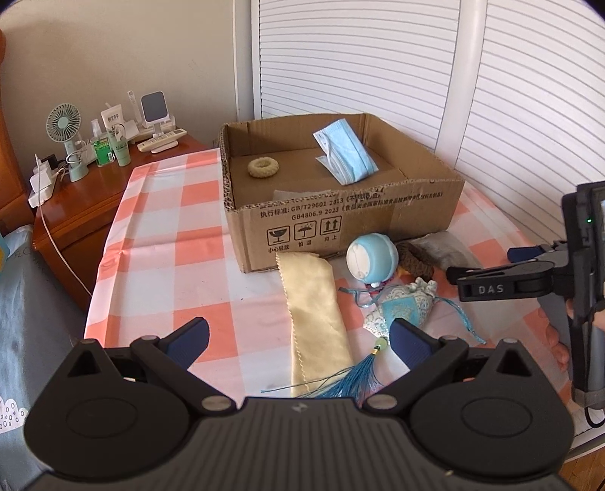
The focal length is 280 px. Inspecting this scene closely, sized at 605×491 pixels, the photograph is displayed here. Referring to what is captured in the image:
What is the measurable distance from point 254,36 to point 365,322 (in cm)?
101.9

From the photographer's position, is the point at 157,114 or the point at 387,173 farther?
the point at 157,114

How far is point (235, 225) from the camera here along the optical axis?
0.22 m

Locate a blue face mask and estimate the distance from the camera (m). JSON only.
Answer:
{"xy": [348, 151], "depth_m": 0.349}

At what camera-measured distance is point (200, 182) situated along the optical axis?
39.8cm

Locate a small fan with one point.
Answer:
[64,125]

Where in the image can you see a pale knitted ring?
(263, 166)

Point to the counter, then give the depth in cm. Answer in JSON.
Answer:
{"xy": [159, 242], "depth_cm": 30.1}

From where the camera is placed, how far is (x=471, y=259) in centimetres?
28.4

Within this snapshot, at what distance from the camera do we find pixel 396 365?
0.20 meters

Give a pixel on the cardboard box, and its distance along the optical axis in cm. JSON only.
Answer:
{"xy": [340, 215], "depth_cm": 25.0}

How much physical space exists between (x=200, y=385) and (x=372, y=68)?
27.59 inches

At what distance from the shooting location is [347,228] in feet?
0.86

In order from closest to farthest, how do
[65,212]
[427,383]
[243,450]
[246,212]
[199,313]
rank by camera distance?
1. [243,450]
2. [427,383]
3. [246,212]
4. [199,313]
5. [65,212]

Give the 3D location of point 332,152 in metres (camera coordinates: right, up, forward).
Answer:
(0.044, 0.134, 0.353)

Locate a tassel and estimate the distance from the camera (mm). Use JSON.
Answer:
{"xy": [362, 378], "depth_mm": 192}

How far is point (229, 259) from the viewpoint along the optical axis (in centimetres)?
28.8

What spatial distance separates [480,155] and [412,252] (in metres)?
0.33

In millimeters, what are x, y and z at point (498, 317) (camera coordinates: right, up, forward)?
(202, -64, 227)

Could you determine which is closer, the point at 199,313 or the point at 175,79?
the point at 199,313

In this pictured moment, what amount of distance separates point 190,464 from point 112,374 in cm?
4.1

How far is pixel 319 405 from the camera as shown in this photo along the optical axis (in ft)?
0.19

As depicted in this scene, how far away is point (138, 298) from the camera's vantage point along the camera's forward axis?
0.805 ft
